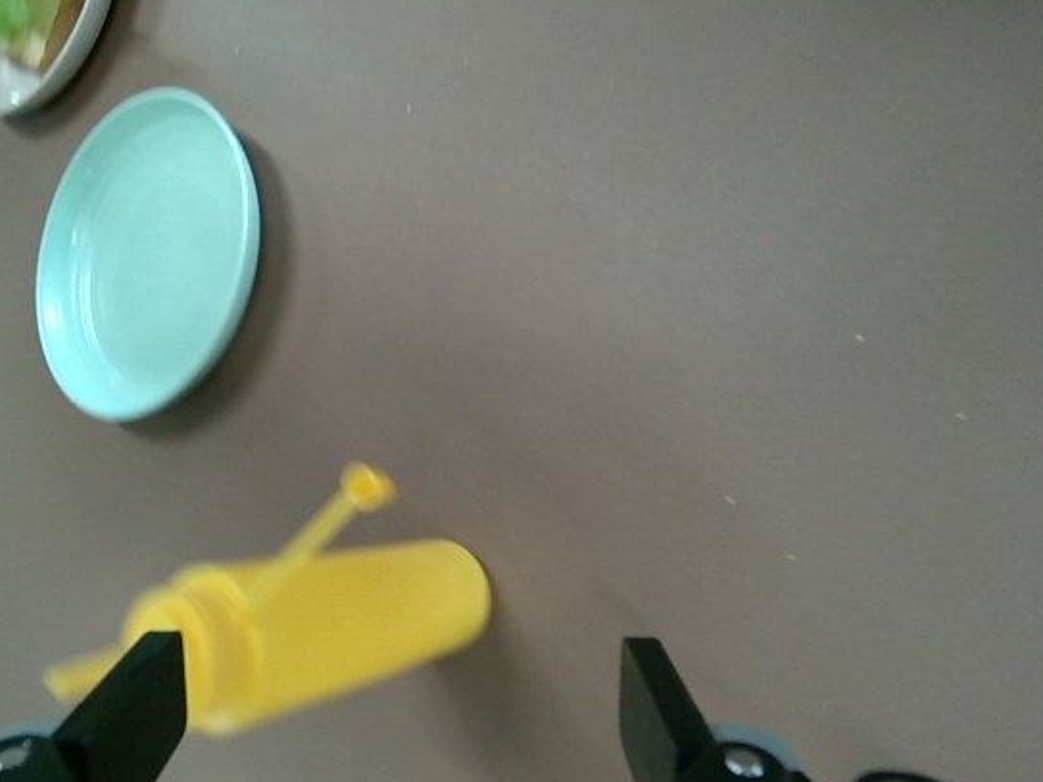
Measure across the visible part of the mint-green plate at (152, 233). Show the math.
Physical size ≈ 19.7 cm
Edge pixels: (107, 420), (189, 92)
Apparent size = √((189 - 107)² + (420 - 92)²) = 338 px
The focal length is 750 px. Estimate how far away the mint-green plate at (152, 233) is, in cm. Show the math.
Distance from the camera = focal length · physical size / apparent size = 750 · 19.7 / 338 = 43.7 cm
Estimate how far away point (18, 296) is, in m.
0.551
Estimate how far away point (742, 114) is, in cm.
28.9
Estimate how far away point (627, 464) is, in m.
0.298
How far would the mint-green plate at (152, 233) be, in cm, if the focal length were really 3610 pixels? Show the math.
Distance from the camera = focal length · physical size / apparent size = 3610 · 19.7 / 338 = 210.4 cm
